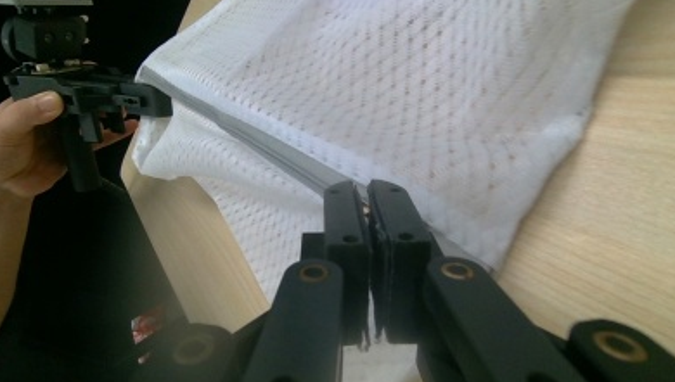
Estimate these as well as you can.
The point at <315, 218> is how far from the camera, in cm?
16.6 centimetres
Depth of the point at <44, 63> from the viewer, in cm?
21.7 centimetres
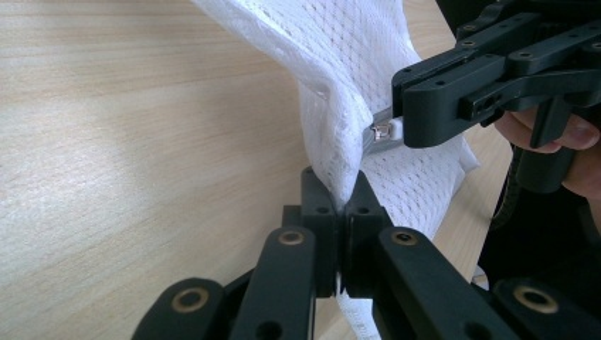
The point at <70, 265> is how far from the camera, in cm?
8.4 centimetres
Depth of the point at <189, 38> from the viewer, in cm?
13.4 centimetres
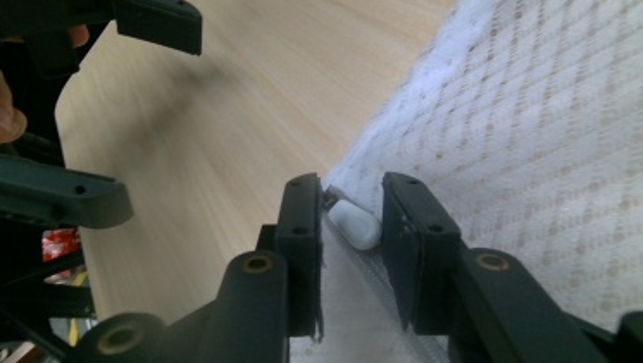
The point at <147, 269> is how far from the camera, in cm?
18.3 centimetres
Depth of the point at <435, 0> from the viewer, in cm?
13.6 centimetres
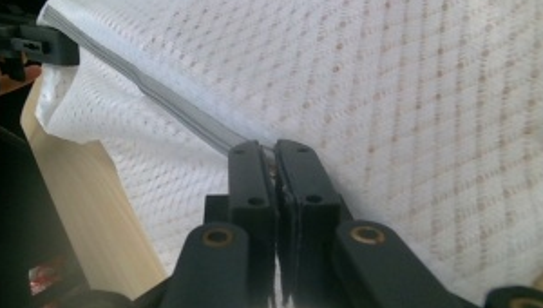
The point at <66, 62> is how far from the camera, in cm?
18.6 centimetres
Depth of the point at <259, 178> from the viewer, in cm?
8.8 centimetres
